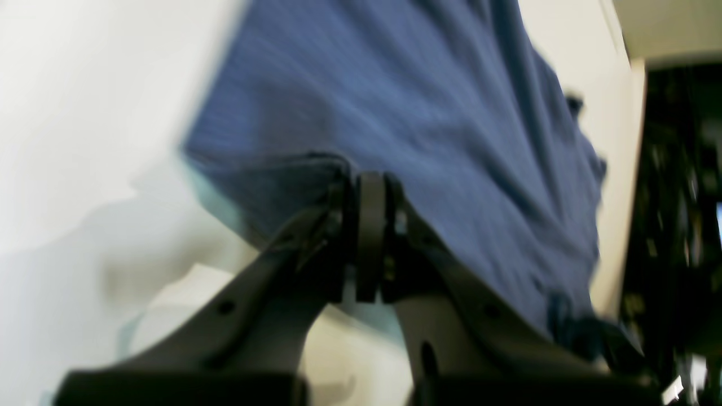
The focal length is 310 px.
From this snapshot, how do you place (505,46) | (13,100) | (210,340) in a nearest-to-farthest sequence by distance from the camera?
(210,340), (13,100), (505,46)

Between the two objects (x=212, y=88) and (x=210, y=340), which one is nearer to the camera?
(x=210, y=340)

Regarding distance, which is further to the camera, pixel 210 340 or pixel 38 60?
pixel 38 60

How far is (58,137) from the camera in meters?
0.13

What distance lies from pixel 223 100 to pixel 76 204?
0.278 feet

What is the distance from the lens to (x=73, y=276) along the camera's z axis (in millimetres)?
137

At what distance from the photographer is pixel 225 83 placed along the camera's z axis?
17.2 centimetres

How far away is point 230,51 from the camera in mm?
173

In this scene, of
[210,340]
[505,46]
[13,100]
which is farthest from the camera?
[505,46]

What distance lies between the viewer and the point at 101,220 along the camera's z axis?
0.467 feet

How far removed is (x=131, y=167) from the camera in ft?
0.49

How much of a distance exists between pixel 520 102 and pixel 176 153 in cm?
34.8

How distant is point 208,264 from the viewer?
17.0 cm

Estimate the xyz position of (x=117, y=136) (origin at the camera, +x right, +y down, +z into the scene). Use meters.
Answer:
(-0.119, -0.034, 0.145)

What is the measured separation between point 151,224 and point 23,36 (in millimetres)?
92

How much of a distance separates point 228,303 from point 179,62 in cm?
15.0

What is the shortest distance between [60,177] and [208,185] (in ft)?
0.20

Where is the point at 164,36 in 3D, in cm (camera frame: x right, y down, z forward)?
(-10.2, -8.6, 15.3)

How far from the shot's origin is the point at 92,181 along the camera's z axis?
140mm

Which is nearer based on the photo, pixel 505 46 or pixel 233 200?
pixel 233 200

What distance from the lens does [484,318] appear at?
0.201ft

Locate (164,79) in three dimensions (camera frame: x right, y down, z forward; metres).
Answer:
(-0.103, -0.065, 0.155)

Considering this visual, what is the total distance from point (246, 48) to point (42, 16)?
0.281 feet
